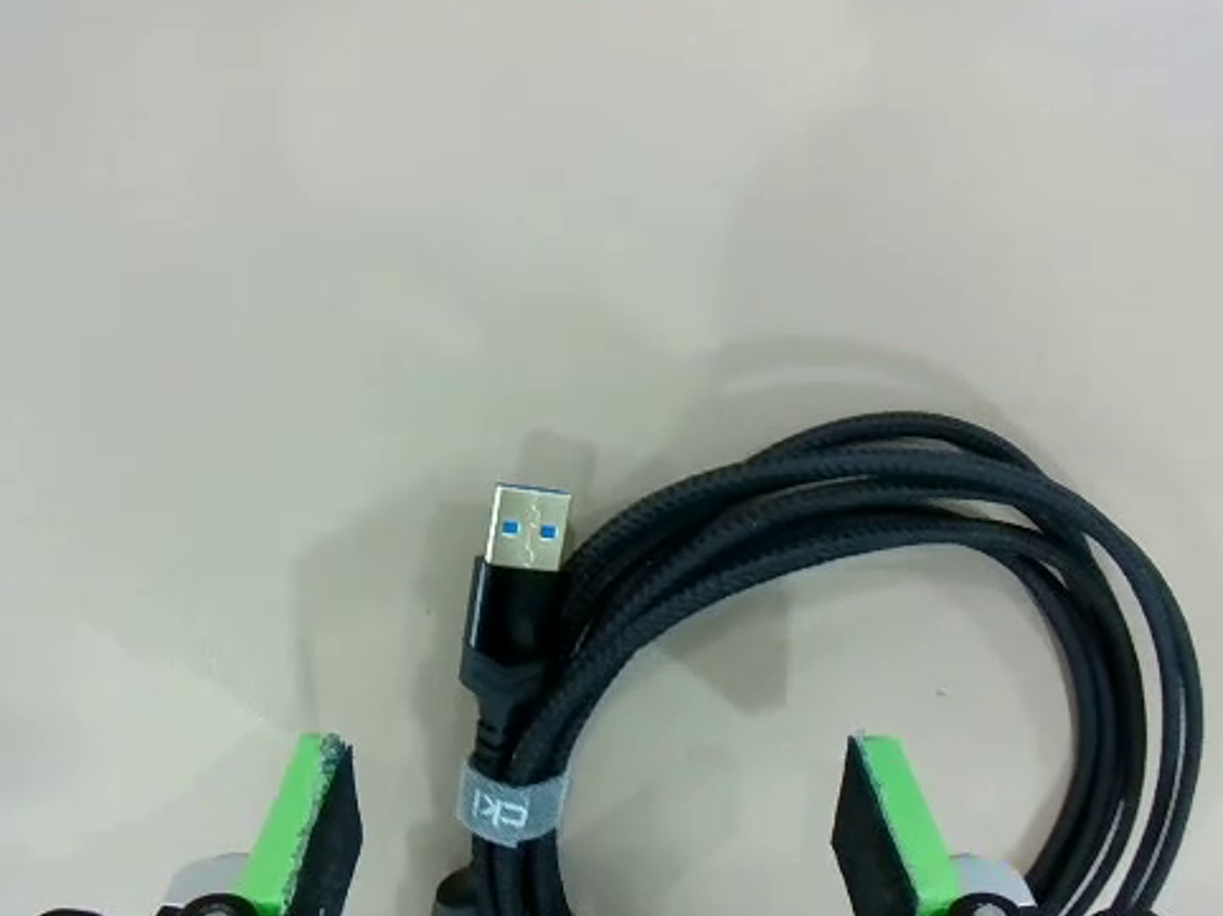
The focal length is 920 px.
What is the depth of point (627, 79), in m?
0.14
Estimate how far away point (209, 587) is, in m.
0.15
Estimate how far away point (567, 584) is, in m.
0.14
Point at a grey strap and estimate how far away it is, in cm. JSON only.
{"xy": [503, 813], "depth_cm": 14.3}
